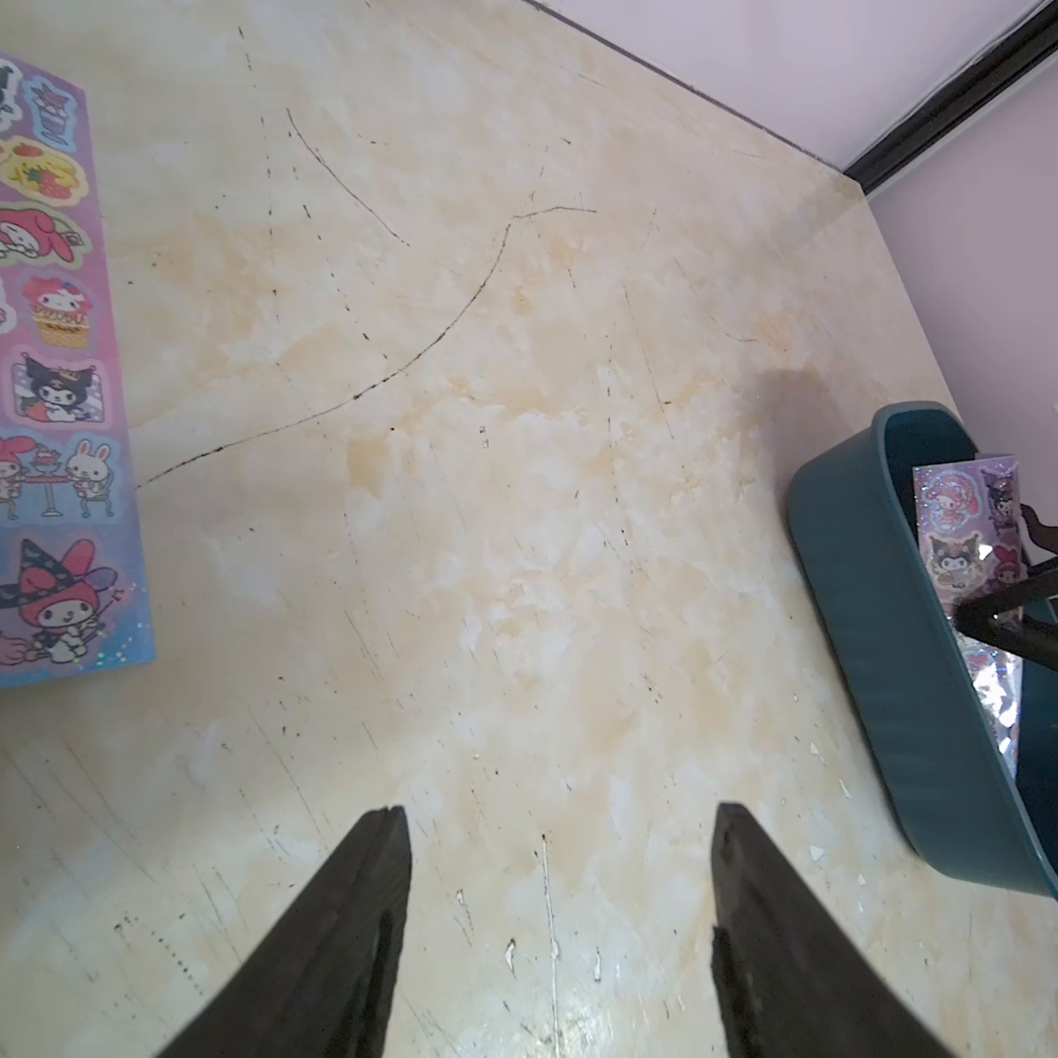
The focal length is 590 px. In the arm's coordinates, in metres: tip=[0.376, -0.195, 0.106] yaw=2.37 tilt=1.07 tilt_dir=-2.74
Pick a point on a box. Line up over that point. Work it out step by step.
Box: pixel (876, 622)
Where the gripper would land: (356, 836)
Offset right in the image ≈ 0.244 m
Offset up in the image ≈ 0.091 m
Image right, in the arm's axes = (cos(yaw), sin(yaw)) = (cos(2.37), sin(2.37)) = (-0.717, 0.697)
Image up, in the arm's axes = (-sin(yaw), cos(yaw)) = (-0.697, -0.717)
Move = offset right * image right + offset up * image up = 0.244 * (-0.717, 0.697) + 0.091 * (-0.697, -0.717) = (-0.238, 0.105) m
Goal = tip + move = (0.376, -0.195) + (-0.238, 0.105) = (0.138, -0.090) m
Distance to move = sqrt((-0.238)^2 + 0.105^2) = 0.260 m
Lined up to begin with (within 0.02 m)? 0.260 >= 0.02, so no
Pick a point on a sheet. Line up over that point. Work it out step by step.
Sheet: pixel (963, 523)
Where the gripper would land: (356, 836)
Offset right in the image ≈ 0.289 m
Offset up in the image ≈ 0.140 m
Image right, in the arm's axes = (cos(yaw), sin(yaw)) = (cos(2.37), sin(2.37)) = (-0.717, 0.697)
Image up, in the arm's axes = (-sin(yaw), cos(yaw)) = (-0.697, -0.717)
Move = offset right * image right + offset up * image up = 0.289 * (-0.717, 0.697) + 0.140 * (-0.697, -0.717) = (-0.305, 0.101) m
Goal = tip + move = (0.376, -0.195) + (-0.305, 0.101) = (0.071, -0.094) m
Distance to move = sqrt((-0.305)^2 + 0.101^2) = 0.321 m
Lined up to begin with (within 0.02 m)? 0.321 >= 0.02, so no
